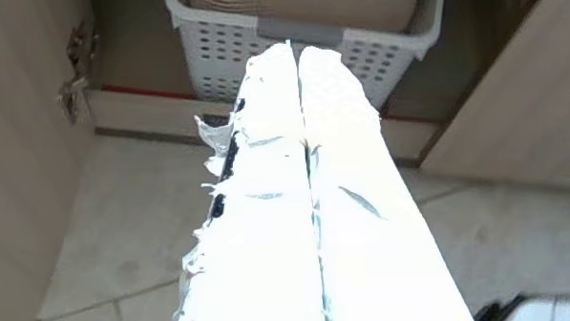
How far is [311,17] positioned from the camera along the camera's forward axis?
575 mm

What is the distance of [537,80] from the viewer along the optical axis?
56.2 centimetres

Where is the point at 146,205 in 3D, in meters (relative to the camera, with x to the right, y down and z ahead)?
(-0.172, 0.055, 0.766)

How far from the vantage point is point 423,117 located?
71.8 cm

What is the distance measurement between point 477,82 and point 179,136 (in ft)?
1.274

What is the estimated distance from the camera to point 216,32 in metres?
0.587

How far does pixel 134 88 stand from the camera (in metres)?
0.723

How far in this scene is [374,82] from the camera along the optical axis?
2.174 feet

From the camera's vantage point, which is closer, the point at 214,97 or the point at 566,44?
the point at 566,44

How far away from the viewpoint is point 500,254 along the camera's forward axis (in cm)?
78.4

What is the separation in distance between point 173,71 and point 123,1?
0.129 meters

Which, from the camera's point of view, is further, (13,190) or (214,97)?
(214,97)

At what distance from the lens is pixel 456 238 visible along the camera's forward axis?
789mm

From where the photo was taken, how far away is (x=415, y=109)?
0.722 meters

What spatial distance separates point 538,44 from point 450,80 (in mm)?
216

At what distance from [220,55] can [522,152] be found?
348 millimetres

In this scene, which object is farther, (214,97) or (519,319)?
(214,97)

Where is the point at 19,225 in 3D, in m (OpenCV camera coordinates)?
(-0.242, 0.059, 0.555)

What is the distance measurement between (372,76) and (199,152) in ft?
0.867

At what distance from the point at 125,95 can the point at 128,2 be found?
0.155 metres

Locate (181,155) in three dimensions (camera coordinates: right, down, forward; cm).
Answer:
(-13.4, -0.8, 79.6)
